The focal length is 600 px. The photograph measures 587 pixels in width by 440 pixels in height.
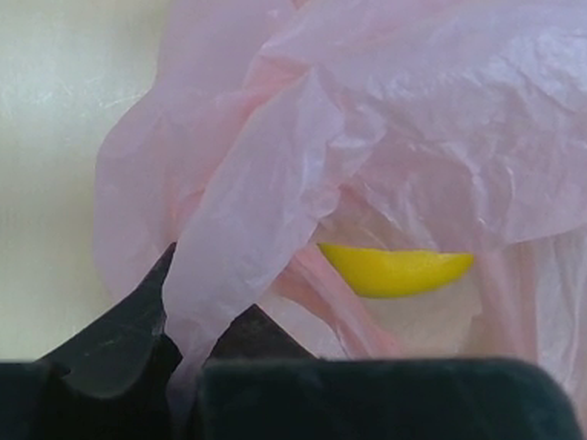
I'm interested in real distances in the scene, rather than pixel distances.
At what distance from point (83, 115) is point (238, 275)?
170 mm

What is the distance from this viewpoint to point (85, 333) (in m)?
0.09

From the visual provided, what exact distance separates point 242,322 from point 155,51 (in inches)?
7.31

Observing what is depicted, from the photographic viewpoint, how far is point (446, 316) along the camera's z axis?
288 mm

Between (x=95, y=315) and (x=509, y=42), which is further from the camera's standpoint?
(x=95, y=315)

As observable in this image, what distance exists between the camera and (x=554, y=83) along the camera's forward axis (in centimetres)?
13.1

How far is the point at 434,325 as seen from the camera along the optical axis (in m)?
0.29

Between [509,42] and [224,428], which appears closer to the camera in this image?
[224,428]

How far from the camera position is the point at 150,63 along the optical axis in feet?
0.82

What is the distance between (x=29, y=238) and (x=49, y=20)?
9.3 centimetres

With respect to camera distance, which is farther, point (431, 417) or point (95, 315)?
point (95, 315)

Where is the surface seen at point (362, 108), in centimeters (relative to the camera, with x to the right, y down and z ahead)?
(1.4, -2.3, 12.3)

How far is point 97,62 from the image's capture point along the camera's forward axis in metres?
0.24

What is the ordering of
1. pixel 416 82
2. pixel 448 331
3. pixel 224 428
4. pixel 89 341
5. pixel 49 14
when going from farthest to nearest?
pixel 448 331 > pixel 49 14 > pixel 416 82 > pixel 89 341 > pixel 224 428

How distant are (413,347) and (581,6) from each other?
0.19m

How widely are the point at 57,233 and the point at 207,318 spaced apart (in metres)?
0.18

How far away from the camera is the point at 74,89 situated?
0.796 feet

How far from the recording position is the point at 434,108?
12.7 centimetres

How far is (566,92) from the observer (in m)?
0.13

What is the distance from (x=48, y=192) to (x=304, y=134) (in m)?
0.17

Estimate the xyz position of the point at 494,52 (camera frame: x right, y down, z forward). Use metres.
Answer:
(0.041, -0.034, 0.126)

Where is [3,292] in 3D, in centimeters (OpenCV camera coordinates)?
(-12.4, 3.1, 24.5)

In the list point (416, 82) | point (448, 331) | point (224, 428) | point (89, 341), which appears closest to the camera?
point (224, 428)
